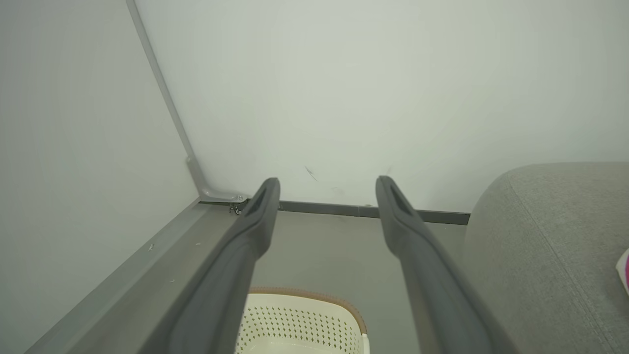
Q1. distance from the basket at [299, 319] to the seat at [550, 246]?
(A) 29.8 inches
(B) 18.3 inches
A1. B

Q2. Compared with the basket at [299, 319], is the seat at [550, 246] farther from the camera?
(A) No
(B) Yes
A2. A

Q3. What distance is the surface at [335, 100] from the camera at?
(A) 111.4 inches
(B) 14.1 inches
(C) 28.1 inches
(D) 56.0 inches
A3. C

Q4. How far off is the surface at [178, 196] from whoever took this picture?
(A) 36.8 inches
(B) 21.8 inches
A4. A

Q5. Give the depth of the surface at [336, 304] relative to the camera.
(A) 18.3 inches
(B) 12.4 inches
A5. A

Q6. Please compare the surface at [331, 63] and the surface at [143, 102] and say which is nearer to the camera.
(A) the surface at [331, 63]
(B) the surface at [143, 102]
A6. A

